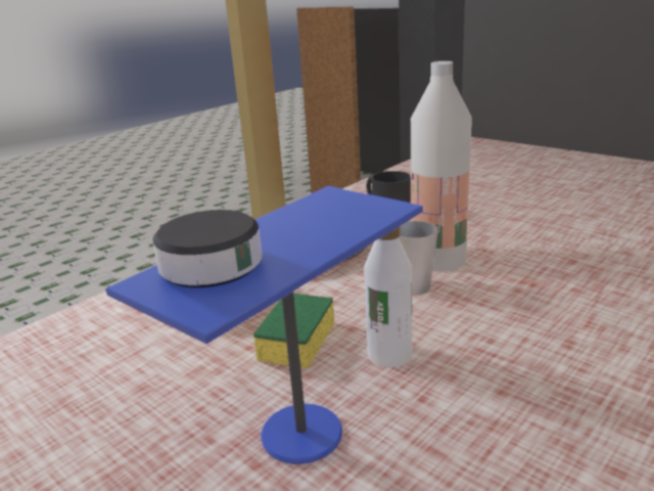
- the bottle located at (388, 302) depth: 26.7 inches
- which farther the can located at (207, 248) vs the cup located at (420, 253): The cup
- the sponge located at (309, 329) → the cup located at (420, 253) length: 8.2 inches
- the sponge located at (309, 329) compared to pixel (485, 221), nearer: The sponge located at (309, 329)
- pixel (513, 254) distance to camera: 38.3 inches
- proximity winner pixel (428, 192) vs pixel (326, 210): Pixel (326, 210)
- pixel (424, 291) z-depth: 34.3 inches
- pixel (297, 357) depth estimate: 22.6 inches
